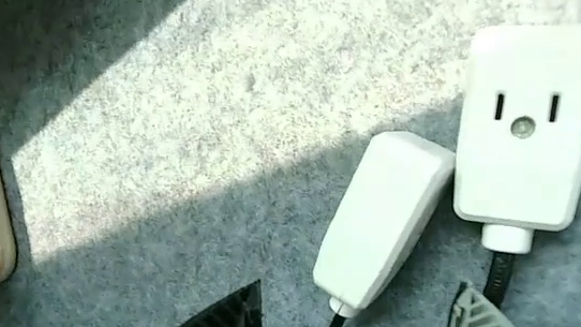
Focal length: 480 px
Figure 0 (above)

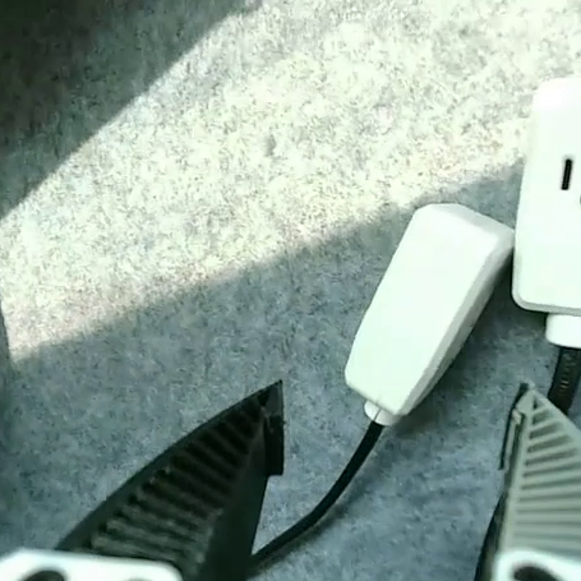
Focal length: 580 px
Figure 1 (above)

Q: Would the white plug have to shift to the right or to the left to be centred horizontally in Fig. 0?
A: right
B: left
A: B
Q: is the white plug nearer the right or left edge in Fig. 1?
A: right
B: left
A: A
